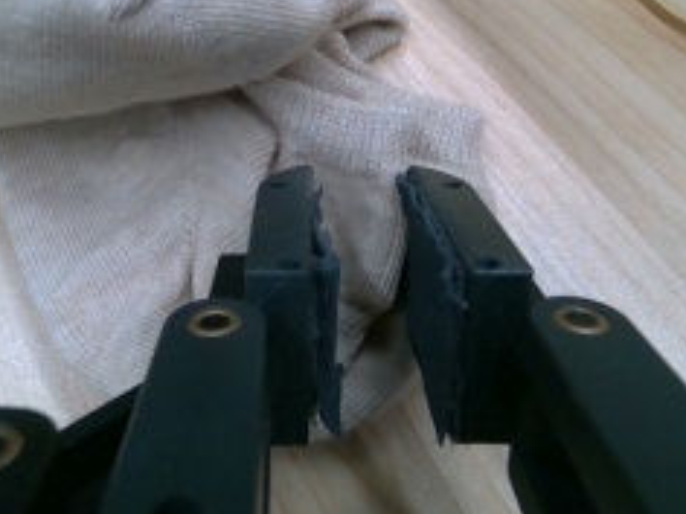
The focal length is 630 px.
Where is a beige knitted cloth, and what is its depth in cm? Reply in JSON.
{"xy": [149, 27], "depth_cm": 8.4}
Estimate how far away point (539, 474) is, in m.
0.065
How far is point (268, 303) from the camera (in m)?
0.068
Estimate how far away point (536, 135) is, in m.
0.126
